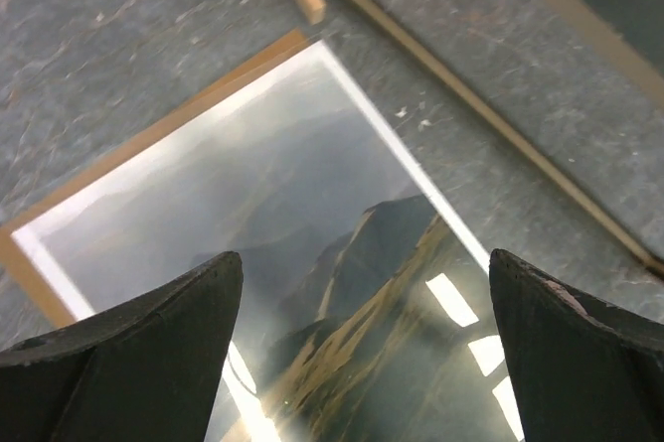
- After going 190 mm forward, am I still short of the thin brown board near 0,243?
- nope
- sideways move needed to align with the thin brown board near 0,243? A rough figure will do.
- 277 mm to the left
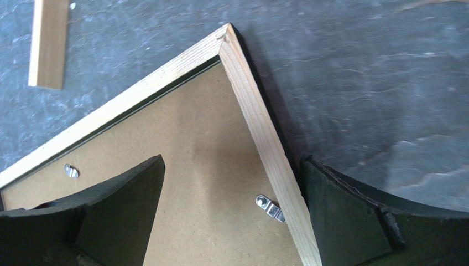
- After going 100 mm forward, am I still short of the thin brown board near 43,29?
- yep
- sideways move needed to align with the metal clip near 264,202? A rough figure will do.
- 22 mm to the right
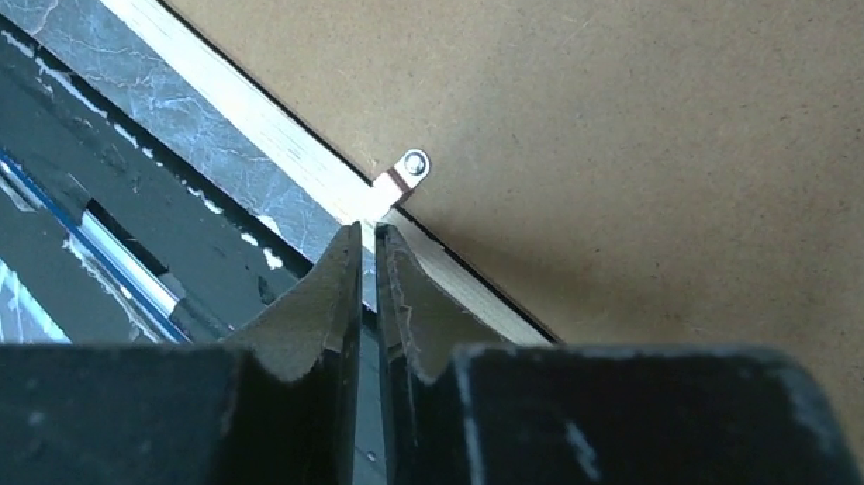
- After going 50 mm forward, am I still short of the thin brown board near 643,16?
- nope
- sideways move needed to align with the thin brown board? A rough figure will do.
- 56 mm to the right
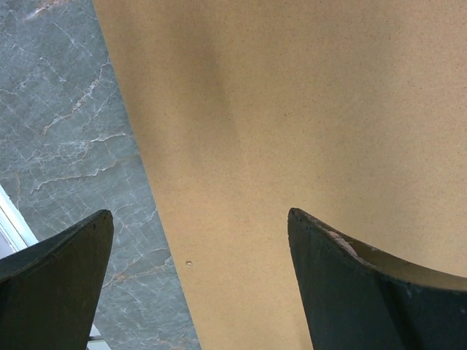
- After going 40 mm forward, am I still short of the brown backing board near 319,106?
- yep
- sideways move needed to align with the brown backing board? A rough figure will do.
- 69 mm to the right
